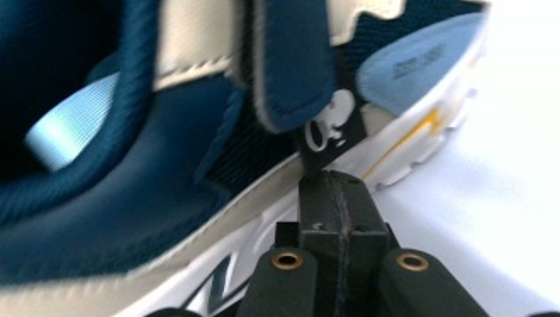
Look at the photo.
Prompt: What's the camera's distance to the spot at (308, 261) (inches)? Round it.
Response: approximately 3 inches

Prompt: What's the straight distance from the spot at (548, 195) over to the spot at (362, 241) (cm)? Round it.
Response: approximately 12 centimetres

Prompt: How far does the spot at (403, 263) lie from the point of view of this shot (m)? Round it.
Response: approximately 0.07 metres

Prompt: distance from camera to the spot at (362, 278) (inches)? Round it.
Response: approximately 3 inches

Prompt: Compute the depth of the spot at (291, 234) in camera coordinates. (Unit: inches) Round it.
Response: approximately 3 inches

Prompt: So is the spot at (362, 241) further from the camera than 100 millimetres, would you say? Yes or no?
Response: no

